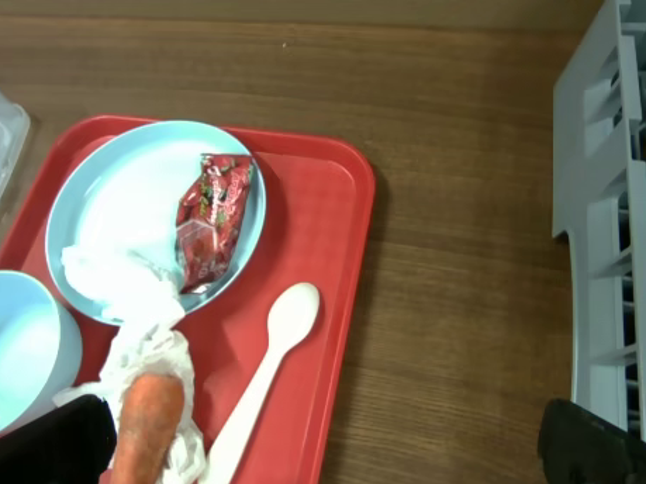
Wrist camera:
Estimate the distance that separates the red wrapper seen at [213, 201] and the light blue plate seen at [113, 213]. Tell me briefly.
About 9.7 centimeters.
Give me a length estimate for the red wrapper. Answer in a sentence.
I make the red wrapper about 11.5 centimeters.
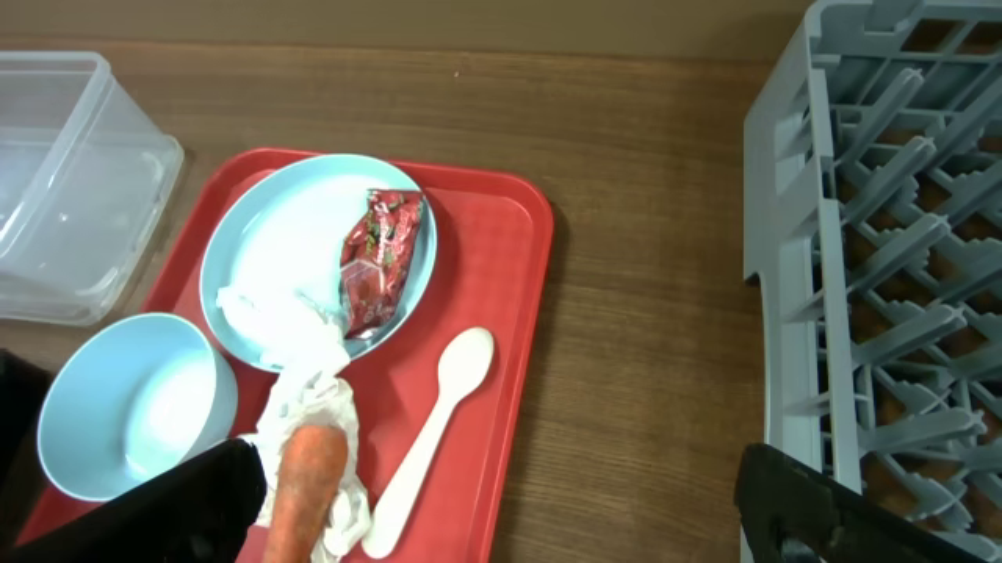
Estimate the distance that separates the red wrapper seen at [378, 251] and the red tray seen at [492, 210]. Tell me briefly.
About 9.4 centimeters.
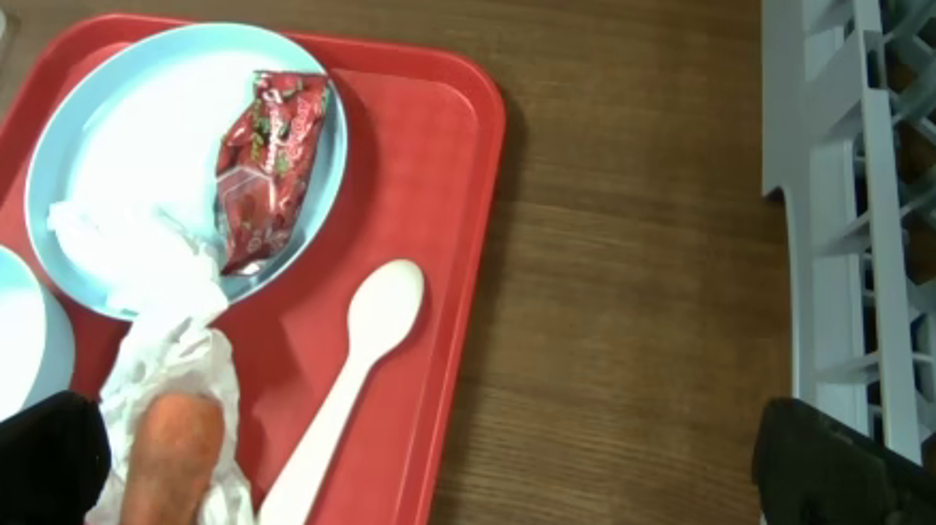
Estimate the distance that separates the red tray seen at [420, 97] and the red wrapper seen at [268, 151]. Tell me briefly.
About 9.2 centimeters.
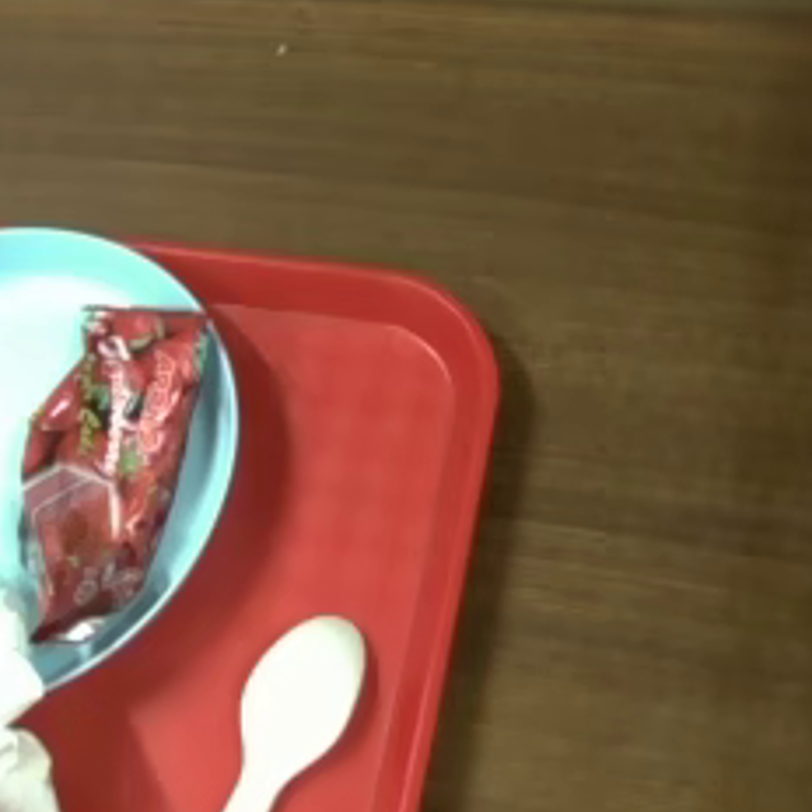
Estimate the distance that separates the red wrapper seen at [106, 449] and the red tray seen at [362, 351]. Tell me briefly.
About 9.5 centimeters.
